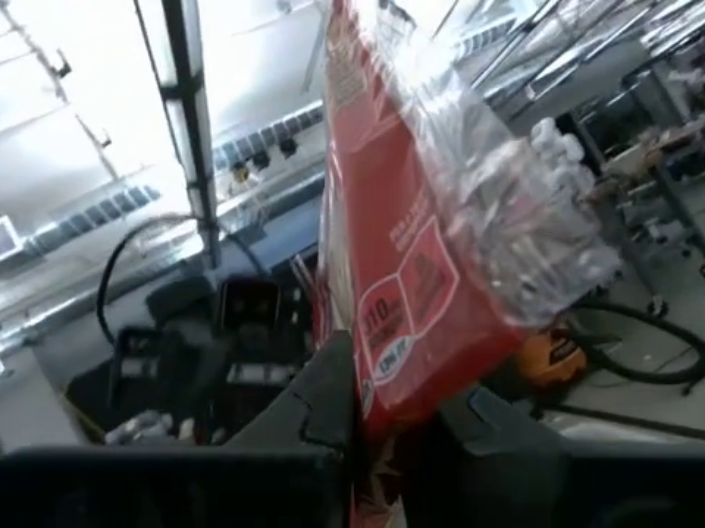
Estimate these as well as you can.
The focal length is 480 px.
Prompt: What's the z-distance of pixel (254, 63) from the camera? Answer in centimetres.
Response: About 347.5 centimetres from the camera.

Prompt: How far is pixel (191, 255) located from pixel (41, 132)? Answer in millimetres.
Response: Estimated: 1829 millimetres.

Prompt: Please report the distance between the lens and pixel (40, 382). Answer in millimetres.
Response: I'd estimate 4466 millimetres.

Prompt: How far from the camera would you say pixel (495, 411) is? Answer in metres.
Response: Its depth is about 0.068 metres.

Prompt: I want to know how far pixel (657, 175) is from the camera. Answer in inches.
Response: The camera is 143.2 inches from pixel (657, 175).

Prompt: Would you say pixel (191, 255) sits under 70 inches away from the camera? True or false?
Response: false

